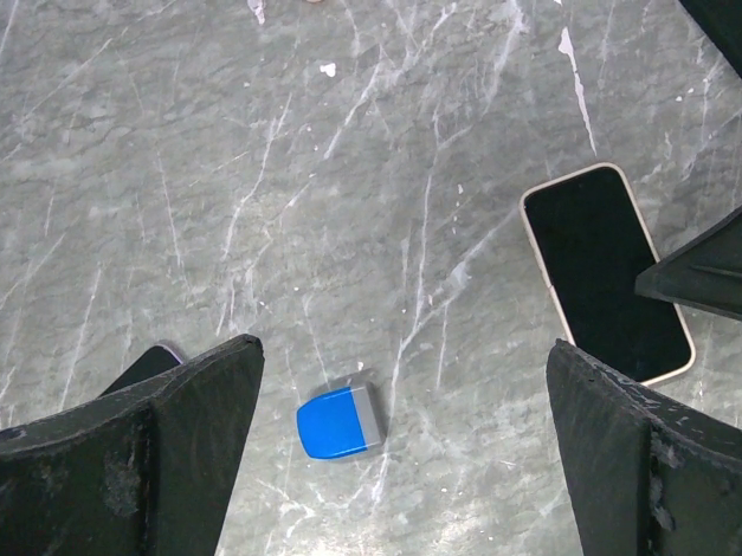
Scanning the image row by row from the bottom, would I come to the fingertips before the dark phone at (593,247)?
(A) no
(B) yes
B
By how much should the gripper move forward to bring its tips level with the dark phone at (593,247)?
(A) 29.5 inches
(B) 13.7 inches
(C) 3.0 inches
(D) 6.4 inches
D
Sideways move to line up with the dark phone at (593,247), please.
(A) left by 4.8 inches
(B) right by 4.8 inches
B
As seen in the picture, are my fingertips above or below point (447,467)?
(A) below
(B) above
B
